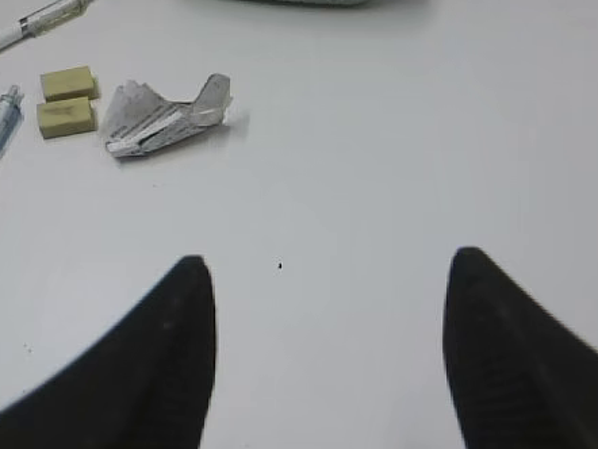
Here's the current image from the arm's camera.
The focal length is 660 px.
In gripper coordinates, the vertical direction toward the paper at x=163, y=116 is down.
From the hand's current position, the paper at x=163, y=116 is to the left.
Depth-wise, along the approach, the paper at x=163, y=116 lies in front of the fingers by 11.3 inches.
